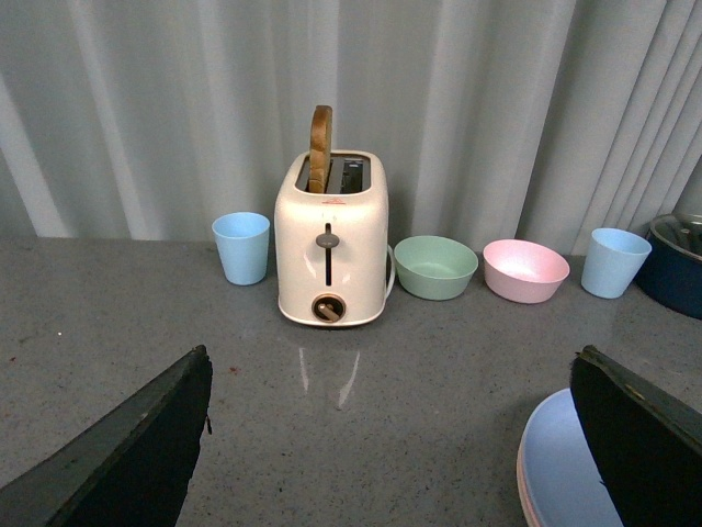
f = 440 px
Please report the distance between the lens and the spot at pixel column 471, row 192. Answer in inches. 27.5 inches
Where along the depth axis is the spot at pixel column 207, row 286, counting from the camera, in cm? 62.8 centimetres
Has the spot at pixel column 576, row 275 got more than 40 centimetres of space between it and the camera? Yes
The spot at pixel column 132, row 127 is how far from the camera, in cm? 62.7 centimetres
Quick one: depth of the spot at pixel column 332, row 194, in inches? 19.8 inches
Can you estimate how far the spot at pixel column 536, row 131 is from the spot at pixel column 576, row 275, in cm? 23.5 centimetres
